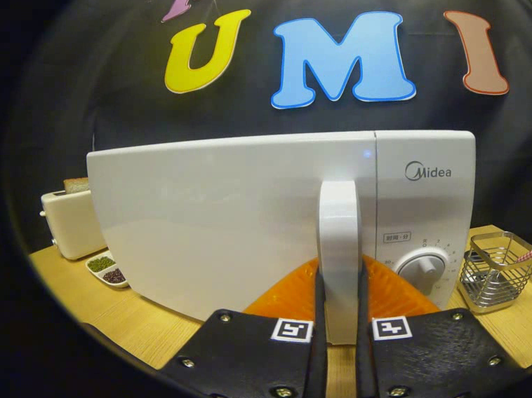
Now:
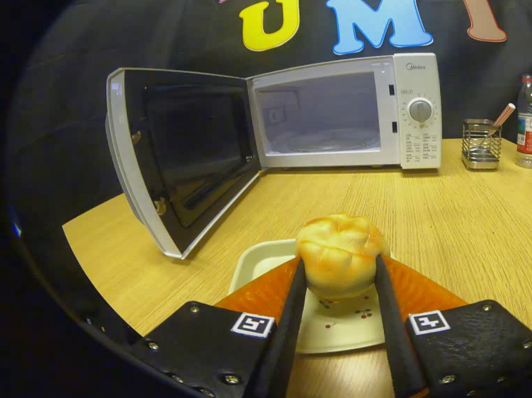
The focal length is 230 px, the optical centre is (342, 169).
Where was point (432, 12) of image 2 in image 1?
[417, 50]
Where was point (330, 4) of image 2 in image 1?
[279, 31]
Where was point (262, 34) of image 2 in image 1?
[186, 69]
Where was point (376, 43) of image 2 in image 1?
[333, 93]
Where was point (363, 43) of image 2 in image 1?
[314, 92]
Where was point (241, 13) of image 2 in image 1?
[174, 38]
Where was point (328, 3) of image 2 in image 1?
[277, 30]
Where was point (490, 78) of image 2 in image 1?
[489, 148]
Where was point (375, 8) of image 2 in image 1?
[338, 39]
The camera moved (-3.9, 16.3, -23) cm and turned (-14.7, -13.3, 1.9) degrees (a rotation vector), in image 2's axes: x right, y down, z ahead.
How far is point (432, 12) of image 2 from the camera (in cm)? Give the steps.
Same point in image 1: (417, 50)
Lens distortion: too large to triangulate
Depth by eye ≈ 53.7 cm
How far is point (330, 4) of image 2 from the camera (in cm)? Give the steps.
Same point in image 1: (279, 31)
Lens distortion: too large to triangulate
Depth by eye ≈ 62.4 cm
